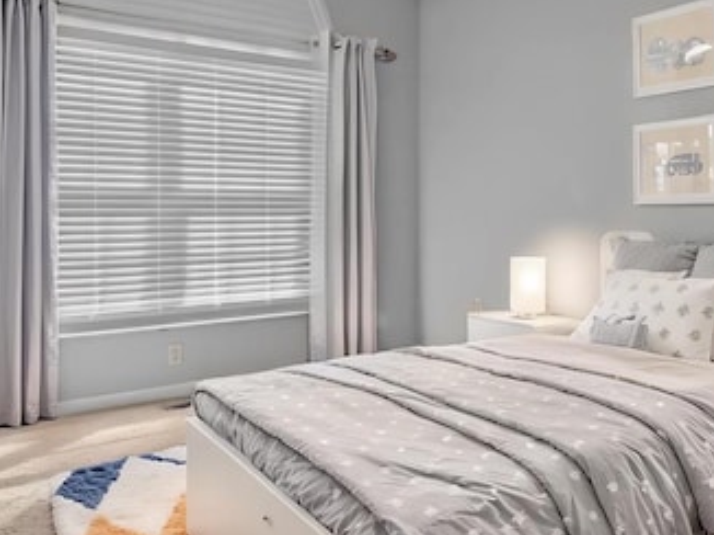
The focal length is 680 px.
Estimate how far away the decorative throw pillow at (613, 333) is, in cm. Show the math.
Opposite edges: (589, 328), (645, 335)
True span ≈ 22.5 cm
Span in pixels = sqrt((645 - 589)^2 + (335 - 328)^2) = 56 px
Depth = focal length * true span / span in pixels = 680 * 22.5 / 56 = 273.2 cm
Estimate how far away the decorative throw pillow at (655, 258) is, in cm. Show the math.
Opposite edges: (613, 253), (696, 258)
True span ≈ 37.7 cm
Span in pixels = sqrt((696 - 613)^2 + (258 - 253)^2) = 83 px
Depth = focal length * true span / span in pixels = 680 * 37.7 / 83 = 308.9 cm
